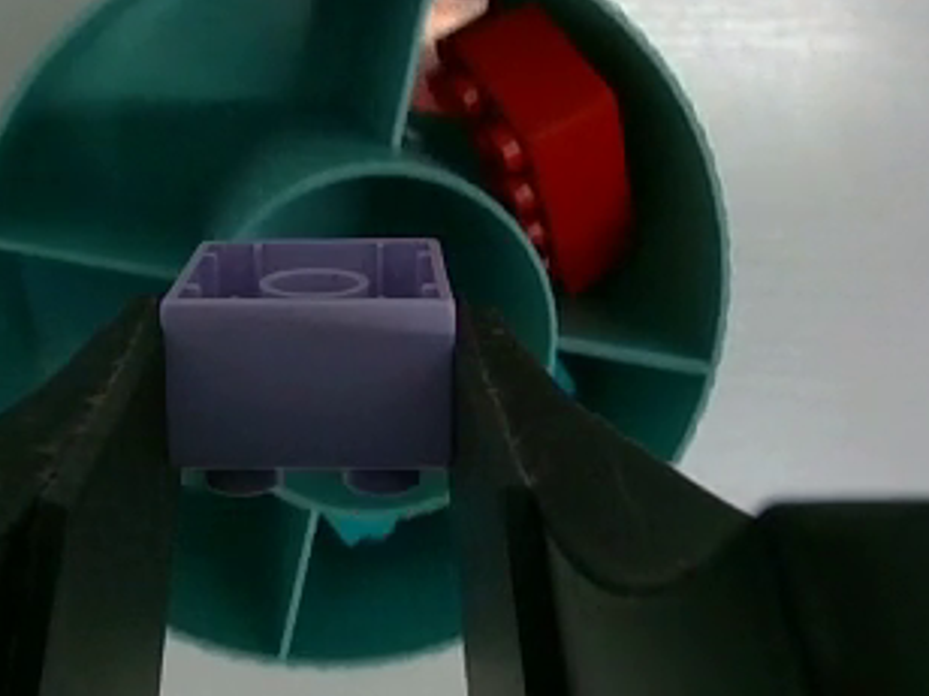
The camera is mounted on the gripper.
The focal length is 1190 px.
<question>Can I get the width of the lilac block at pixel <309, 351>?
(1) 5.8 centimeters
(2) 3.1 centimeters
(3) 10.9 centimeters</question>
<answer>(2)</answer>
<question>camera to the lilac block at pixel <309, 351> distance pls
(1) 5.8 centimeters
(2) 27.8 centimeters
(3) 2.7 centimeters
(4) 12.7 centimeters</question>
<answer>(4)</answer>
